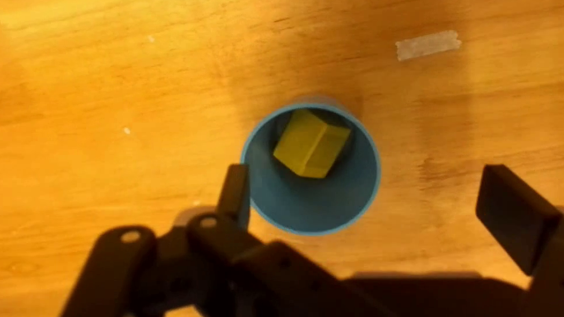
Prompt: the depth at the yellow block near (309, 146)?
Response: About 28.4 cm.

Prompt: How far does the camera sit from the blue cup near (318, 210)?
Response: About 27.0 cm.

Prompt: Give the depth of the point at (231, 85) relative to the camera.
Response: About 31.5 cm.

Prompt: Say how far the yellow block near (309, 146) is from the blue cup near (318, 210).
Response: About 4.4 cm.

